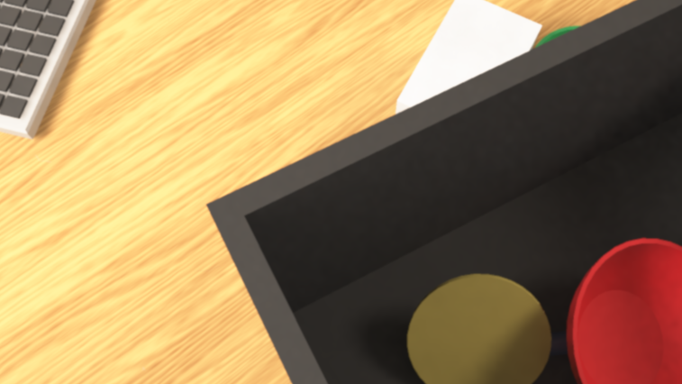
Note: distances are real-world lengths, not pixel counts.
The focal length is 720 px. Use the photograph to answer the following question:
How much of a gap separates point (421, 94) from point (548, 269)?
15.9 cm

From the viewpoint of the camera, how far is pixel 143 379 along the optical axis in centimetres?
49.6

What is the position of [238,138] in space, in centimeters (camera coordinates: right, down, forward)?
(-8.0, -4.2, 56.1)

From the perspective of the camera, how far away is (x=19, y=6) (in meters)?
0.591

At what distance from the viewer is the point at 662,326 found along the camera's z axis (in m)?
0.495

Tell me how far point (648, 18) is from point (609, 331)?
0.231 meters

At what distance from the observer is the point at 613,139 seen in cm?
52.2

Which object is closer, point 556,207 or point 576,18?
point 556,207

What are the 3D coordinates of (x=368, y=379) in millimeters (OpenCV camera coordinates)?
(19, 128, 491)

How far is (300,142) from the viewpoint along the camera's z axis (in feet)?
1.834

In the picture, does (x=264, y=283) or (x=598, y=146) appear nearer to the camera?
(x=264, y=283)

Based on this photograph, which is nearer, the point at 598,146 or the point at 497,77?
the point at 497,77

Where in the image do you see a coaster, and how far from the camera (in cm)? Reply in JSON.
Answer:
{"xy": [478, 339], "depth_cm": 46.7}

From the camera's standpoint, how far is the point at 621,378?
47.8 cm

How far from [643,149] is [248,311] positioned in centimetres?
32.4

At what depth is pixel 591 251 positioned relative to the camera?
1.709 ft

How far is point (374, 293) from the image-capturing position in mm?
512

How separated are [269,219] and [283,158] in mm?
234

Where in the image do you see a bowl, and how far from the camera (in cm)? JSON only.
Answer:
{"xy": [654, 335], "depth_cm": 49.3}
